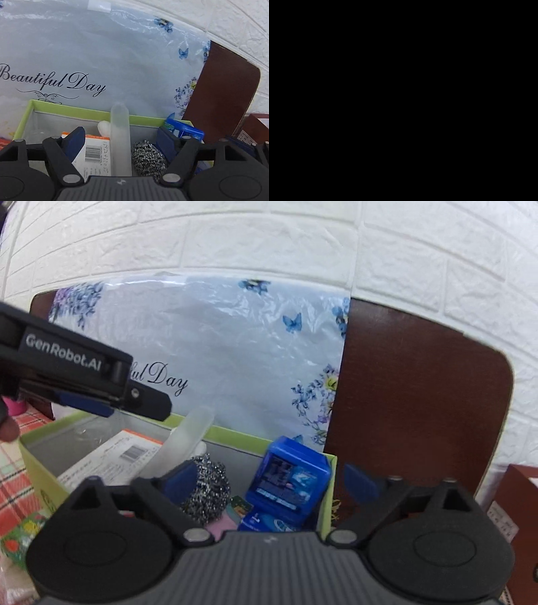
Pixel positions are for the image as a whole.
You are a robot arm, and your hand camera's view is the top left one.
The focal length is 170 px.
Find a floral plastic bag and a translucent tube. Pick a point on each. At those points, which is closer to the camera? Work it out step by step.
Floral plastic bag: pixel (78, 53), depth ≈ 21.2 cm
Translucent tube: pixel (120, 120), depth ≈ 24.1 cm
Comparison: 21.2 < 24.1
Answer: floral plastic bag
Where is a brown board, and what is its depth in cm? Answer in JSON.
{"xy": [225, 89], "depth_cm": 29.3}
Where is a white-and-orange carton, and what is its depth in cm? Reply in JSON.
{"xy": [96, 152], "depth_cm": 19.9}
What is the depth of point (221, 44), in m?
0.271
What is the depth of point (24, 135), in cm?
18.1
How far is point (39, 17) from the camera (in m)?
0.181
